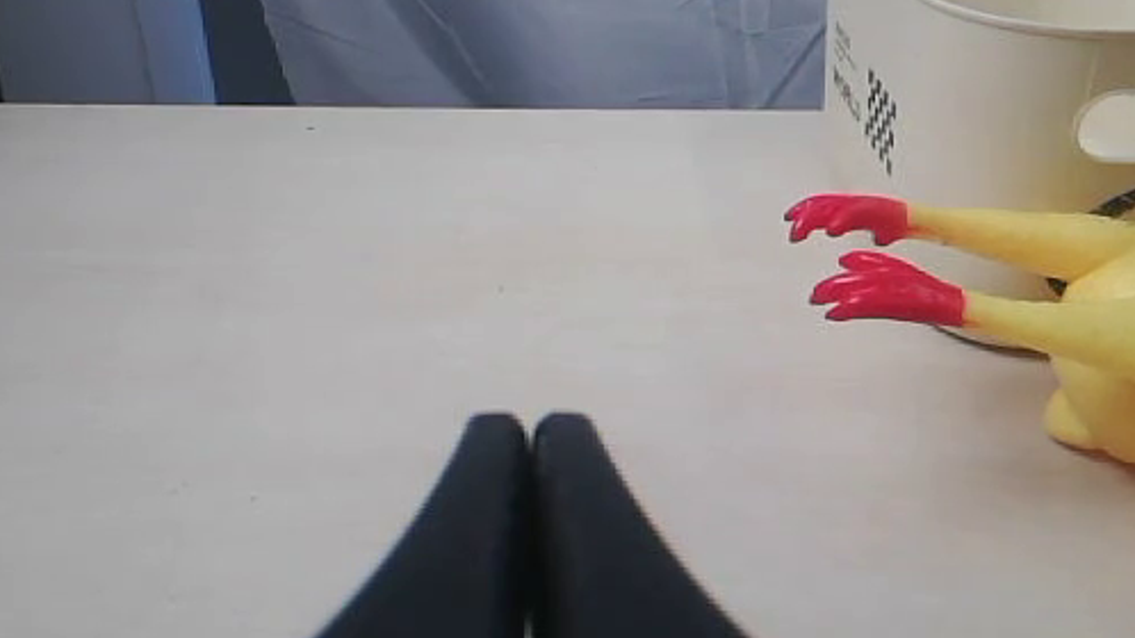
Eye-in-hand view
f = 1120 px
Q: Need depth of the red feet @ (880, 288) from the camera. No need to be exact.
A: The z-distance from the camera to the red feet @ (880, 288) is 14in.
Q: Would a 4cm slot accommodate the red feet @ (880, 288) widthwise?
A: Yep
